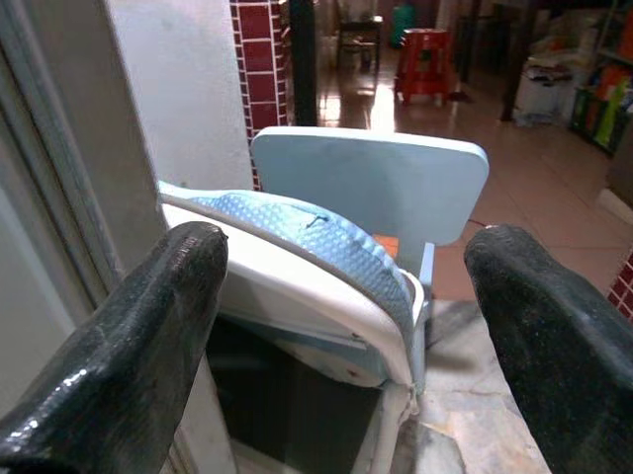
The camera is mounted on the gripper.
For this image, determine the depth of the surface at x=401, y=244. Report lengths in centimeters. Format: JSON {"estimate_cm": 74.7}
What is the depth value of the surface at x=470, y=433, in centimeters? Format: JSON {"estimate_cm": 83.8}
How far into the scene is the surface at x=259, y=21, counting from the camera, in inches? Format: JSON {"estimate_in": 37.7}
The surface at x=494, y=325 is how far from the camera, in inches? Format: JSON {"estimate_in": 3.5}
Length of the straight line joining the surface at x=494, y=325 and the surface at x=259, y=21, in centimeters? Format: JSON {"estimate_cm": 102.8}
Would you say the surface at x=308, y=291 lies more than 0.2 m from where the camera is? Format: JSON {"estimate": true}
